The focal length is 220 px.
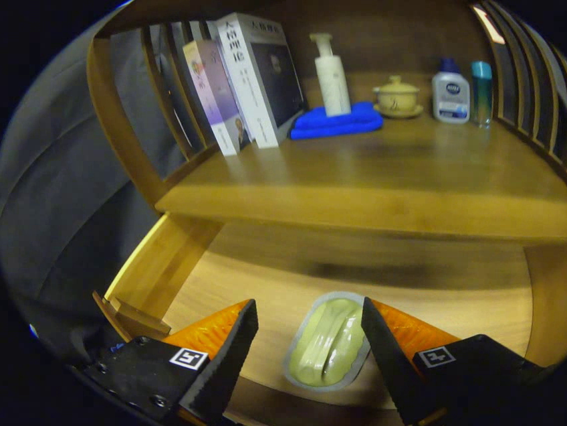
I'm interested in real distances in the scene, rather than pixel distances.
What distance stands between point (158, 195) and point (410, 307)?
0.357m

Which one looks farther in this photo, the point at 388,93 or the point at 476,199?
the point at 388,93

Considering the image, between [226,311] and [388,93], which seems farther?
[388,93]

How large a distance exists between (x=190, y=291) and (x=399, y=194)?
303 mm

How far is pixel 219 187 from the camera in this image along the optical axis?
26.0 cm

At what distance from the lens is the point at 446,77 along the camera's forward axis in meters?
0.192

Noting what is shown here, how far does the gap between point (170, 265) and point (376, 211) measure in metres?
0.286

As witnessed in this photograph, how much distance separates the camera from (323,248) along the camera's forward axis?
274 mm

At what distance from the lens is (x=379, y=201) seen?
0.525 feet

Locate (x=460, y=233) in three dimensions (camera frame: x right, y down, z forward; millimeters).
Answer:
(118, 15, 112)

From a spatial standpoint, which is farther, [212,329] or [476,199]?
[476,199]

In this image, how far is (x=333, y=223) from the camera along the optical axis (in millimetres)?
159

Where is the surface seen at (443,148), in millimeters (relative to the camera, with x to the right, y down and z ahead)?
(184, -90, 196)

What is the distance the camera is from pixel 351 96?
1.211 ft

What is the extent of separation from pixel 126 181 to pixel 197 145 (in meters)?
0.554

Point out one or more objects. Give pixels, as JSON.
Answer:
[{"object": "packet", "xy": [325, 343]}]

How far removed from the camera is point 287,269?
26.6 cm

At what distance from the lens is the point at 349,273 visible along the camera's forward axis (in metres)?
0.232
